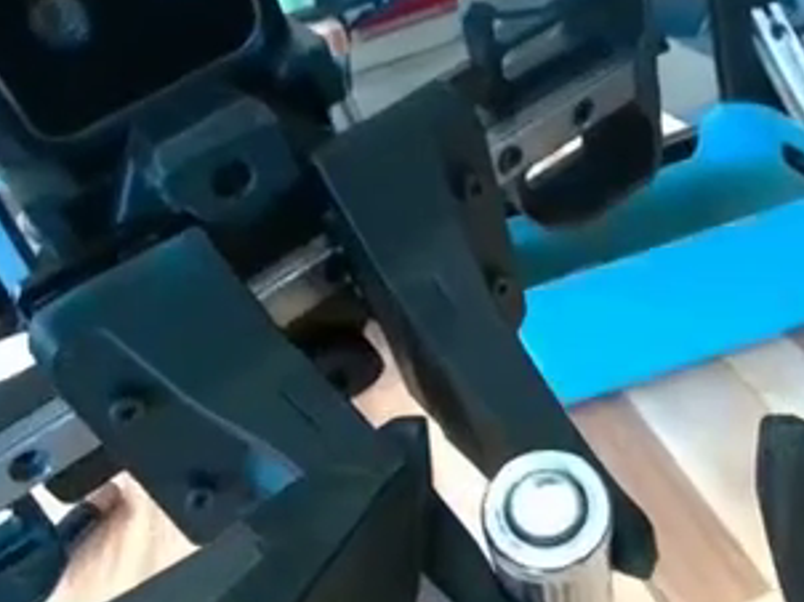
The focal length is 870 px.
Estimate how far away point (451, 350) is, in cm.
12.5
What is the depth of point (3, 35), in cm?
12.1
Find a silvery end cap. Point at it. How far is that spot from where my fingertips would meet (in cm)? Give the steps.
Where the fingertips would meet: pixel (607, 459), depth ~ 11.0 cm
Silvery end cap: pixel (549, 507), depth ~ 10.5 cm
Forward = object depth - fingertip depth = 10.5 - 11.0 = -0.5 cm
Right of the fingertips ~ -0.7 cm
Down from the fingertips ~ 0.5 cm
Distance = sqrt(forward**2 + right**2 + down**2) = sqrt((-0.5)**2 + (-0.7)**2 + 0.5**2) = 1.0 cm
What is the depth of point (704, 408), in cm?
40.7
